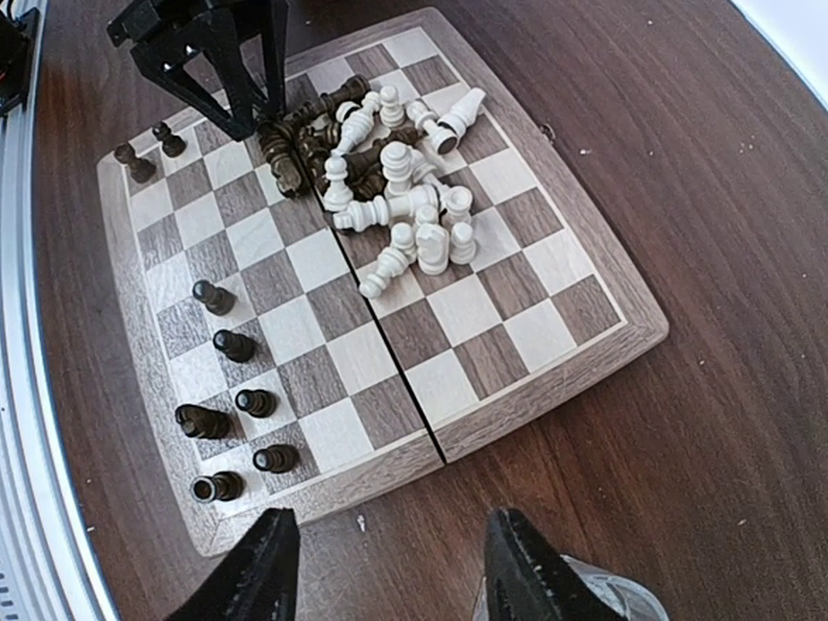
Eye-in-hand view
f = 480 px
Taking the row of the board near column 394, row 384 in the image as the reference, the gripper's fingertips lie below it.
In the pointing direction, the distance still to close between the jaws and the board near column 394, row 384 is 134 mm.
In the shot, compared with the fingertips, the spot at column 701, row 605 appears lower.
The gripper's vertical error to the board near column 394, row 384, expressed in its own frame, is 57 mm down.
